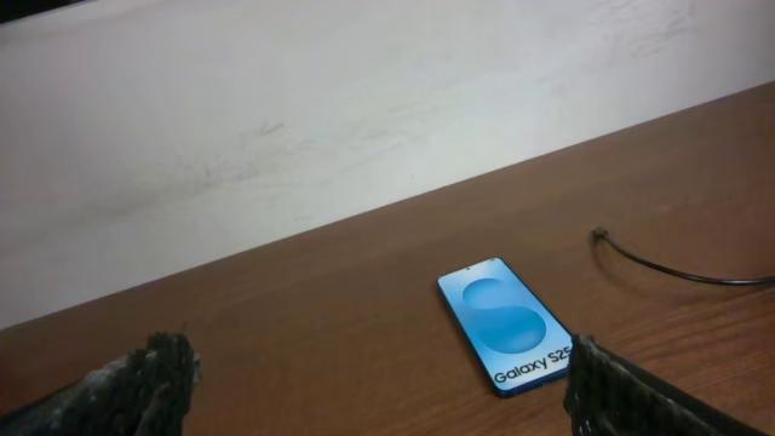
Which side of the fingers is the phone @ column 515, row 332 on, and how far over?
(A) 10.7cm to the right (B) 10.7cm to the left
(A)
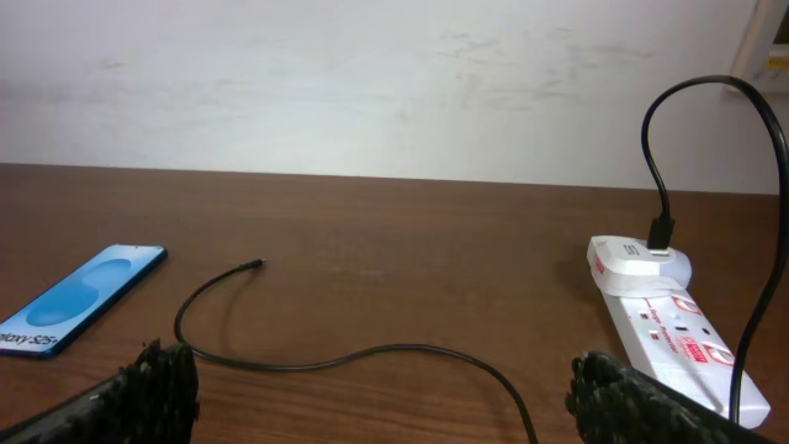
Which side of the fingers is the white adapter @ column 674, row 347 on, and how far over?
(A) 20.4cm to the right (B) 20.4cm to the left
(A)
